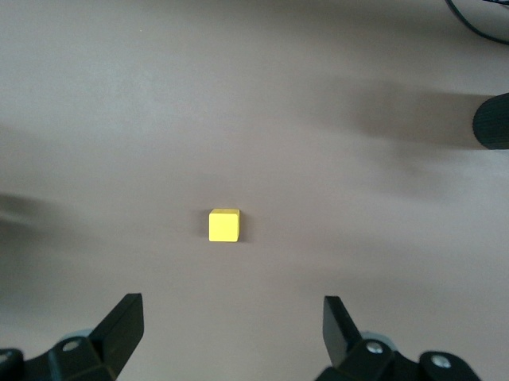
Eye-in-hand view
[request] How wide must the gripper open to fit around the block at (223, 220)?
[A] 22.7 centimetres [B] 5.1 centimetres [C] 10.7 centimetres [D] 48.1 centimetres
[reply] [B]
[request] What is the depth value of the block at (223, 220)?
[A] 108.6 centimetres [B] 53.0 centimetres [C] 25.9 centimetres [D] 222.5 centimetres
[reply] [B]
